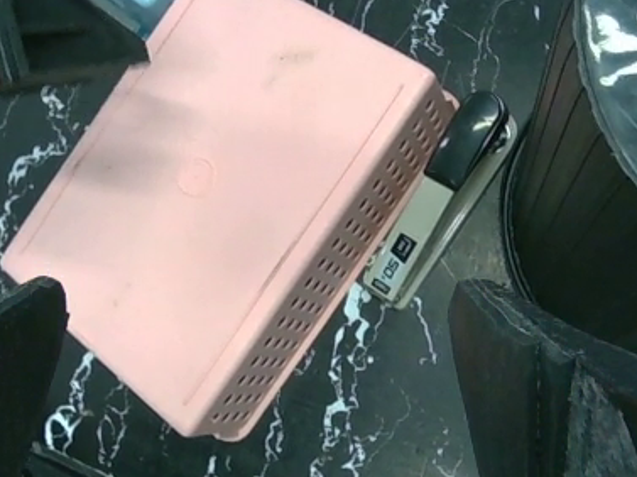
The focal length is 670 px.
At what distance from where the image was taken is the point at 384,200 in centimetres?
44.0

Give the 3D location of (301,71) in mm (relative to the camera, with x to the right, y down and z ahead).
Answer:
(-11, -105, 417)

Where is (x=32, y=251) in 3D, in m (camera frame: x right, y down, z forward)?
(-0.196, 0.009, 0.449)

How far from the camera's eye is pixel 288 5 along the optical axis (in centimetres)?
42.7

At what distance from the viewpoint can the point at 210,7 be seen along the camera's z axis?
44.4 centimetres

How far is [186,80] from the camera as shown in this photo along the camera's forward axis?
1.442ft

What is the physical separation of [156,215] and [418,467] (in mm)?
235

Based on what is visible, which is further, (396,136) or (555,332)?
(396,136)

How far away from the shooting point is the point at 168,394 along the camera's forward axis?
1.327 feet

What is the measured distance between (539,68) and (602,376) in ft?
1.346

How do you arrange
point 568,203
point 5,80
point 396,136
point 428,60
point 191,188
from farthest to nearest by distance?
point 428,60 > point 191,188 > point 396,136 > point 5,80 > point 568,203

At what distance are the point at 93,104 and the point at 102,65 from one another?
235 millimetres

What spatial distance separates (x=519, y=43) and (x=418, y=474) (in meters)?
0.301

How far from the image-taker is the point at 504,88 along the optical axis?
46.4 cm

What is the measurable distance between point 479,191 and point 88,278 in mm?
267

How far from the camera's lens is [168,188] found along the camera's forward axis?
42.9cm

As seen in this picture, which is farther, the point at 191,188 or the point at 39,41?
the point at 191,188

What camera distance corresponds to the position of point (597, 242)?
0.760ft

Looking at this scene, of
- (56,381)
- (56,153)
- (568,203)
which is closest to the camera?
(568,203)

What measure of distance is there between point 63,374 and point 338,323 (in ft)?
0.753

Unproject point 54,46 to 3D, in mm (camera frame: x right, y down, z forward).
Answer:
(-132, -96, 323)

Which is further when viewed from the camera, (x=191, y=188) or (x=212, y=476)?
(x=212, y=476)

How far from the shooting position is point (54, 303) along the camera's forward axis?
0.460 feet
